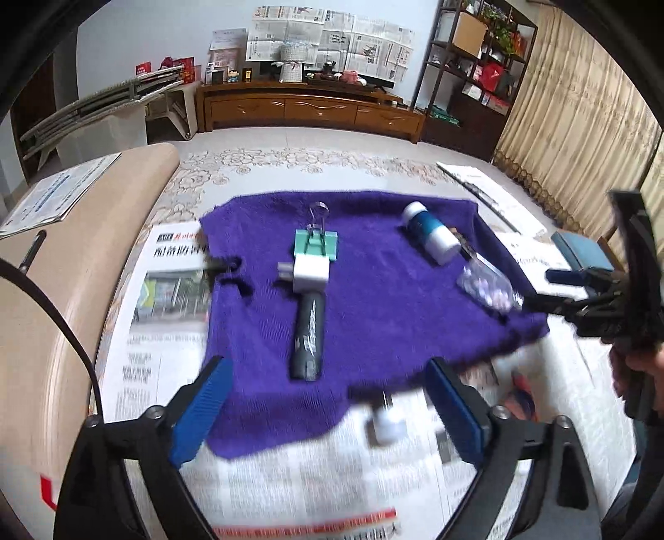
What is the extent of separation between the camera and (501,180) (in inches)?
74.82

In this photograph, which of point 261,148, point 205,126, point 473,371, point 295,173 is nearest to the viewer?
point 473,371

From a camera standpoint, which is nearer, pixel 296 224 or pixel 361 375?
pixel 361 375

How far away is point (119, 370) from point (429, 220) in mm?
349

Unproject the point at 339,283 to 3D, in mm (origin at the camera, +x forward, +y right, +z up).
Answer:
(237, 11, 5)

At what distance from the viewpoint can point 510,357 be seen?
0.711 feet

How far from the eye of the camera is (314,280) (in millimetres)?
206

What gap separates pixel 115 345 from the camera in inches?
6.45

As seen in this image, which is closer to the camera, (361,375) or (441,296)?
(361,375)

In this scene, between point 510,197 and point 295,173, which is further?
point 510,197

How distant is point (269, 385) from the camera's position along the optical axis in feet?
0.46

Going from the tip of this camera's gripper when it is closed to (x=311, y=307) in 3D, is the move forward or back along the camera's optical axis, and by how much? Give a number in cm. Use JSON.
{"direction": "forward", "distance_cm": 7.2}

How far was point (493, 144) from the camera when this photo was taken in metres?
2.01

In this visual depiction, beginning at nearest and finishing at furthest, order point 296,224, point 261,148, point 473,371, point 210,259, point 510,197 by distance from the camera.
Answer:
point 473,371 < point 210,259 < point 296,224 < point 261,148 < point 510,197

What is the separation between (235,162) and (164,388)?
36.8cm

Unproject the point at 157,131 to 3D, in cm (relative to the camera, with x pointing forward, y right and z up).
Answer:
(137.8, -133.7, 123.2)

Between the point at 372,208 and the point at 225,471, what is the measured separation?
1.001 ft

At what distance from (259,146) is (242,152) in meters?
1.23

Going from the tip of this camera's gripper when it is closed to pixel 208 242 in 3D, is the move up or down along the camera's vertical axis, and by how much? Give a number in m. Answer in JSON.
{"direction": "up", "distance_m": 0.077}

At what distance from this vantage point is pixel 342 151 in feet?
1.49

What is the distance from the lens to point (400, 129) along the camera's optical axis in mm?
1800

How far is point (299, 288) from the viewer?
21.2 cm

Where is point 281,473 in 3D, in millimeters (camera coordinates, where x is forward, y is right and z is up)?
(136, -31, -122)

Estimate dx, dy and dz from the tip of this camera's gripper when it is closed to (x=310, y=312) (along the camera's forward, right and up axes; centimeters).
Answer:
(6.8, -1.3, 1.6)

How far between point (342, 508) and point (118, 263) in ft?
1.00

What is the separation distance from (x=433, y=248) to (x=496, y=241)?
0.371 ft

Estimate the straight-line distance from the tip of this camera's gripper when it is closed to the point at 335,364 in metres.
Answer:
0.06
